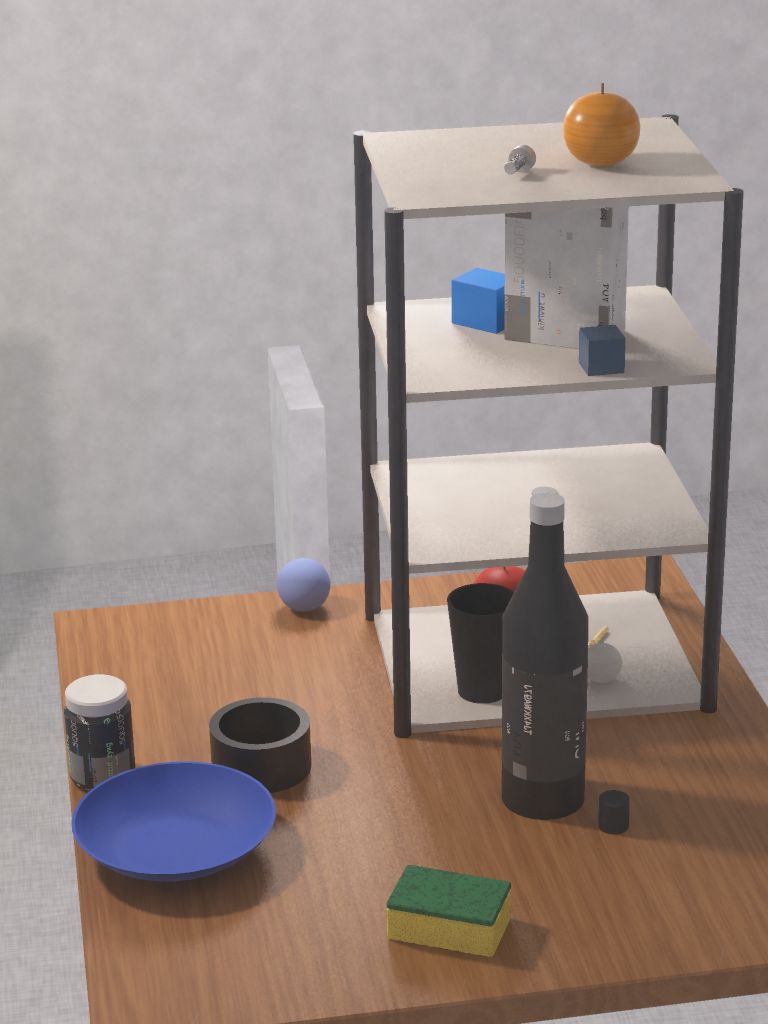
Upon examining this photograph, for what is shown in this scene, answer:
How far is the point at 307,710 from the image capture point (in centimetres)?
224.9

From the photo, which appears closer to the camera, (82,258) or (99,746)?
(99,746)

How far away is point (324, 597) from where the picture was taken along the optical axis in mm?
2416

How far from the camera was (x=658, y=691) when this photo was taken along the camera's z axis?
2.253m

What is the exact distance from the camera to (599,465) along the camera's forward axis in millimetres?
2322

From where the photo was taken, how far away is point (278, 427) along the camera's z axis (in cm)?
368.7

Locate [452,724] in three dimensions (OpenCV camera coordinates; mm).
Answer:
(66, 205, 2209)

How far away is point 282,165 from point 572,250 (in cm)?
230.6

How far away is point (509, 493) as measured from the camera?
7.434 ft

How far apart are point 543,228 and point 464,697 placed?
46.8cm

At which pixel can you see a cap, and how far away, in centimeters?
(613,812), 203.4 centimeters

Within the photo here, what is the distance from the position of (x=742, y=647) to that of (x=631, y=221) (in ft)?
2.939

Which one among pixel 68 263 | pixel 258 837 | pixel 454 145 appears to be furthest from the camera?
pixel 68 263

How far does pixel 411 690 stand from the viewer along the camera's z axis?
2263 millimetres

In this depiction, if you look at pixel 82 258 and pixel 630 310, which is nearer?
pixel 630 310

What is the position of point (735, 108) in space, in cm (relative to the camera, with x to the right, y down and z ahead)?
(68.9, -79.1, 449.4)

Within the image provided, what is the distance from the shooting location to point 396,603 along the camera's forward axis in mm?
2136

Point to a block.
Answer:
[479,300]

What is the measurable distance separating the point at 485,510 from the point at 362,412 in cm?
17.5
